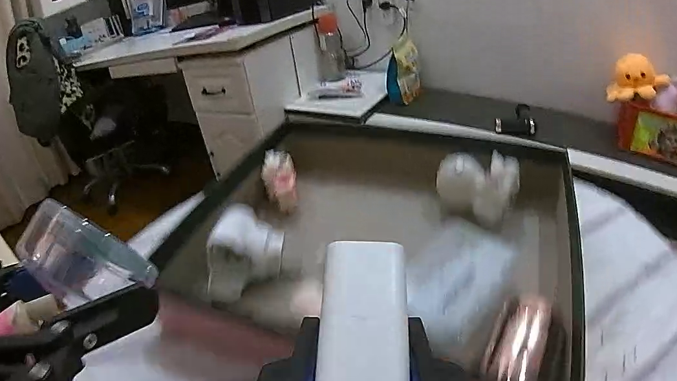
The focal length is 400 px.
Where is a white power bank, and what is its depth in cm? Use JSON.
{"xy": [363, 337], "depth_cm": 9.2}
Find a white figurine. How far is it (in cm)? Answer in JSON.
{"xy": [476, 185], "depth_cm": 31.8}
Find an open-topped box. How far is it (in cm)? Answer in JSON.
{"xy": [573, 240], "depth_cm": 23.5}
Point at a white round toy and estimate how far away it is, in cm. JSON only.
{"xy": [240, 255], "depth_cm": 27.2}
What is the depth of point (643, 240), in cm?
28.7
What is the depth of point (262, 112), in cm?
123.7
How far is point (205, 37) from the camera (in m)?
1.169
